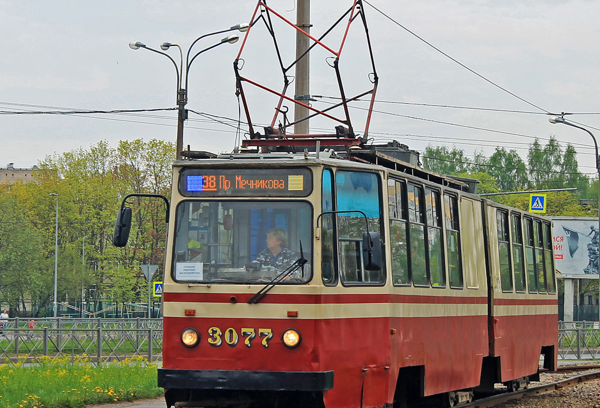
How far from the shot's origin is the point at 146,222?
66.7 m

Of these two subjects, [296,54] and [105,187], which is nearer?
[296,54]

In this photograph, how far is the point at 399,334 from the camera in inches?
488

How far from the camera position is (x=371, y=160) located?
12.4 metres

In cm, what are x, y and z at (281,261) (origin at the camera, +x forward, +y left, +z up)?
(1129, 18, -56)

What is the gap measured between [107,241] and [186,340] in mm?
60812

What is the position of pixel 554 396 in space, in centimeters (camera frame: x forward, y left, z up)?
(1832, -405, -307)

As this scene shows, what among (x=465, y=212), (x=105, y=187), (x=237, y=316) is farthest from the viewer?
(x=105, y=187)

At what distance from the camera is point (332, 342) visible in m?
11.2

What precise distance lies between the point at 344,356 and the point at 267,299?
0.97m

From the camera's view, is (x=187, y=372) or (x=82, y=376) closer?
(x=187, y=372)

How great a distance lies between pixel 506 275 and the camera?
17178 millimetres

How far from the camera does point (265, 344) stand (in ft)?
36.6

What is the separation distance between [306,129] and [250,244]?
6.19m

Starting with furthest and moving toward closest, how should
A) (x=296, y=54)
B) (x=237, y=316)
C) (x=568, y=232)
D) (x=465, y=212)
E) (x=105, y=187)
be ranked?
1. (x=105, y=187)
2. (x=568, y=232)
3. (x=296, y=54)
4. (x=465, y=212)
5. (x=237, y=316)

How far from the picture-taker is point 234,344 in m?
11.2

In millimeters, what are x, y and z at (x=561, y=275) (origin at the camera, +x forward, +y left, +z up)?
(52794, -12018, -3260)

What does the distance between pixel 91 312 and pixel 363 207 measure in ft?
189

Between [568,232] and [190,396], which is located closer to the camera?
[190,396]

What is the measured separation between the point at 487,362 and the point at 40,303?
58.7 metres

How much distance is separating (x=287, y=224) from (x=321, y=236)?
36 centimetres

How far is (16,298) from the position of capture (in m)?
70.8

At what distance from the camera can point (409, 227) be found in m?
12.8
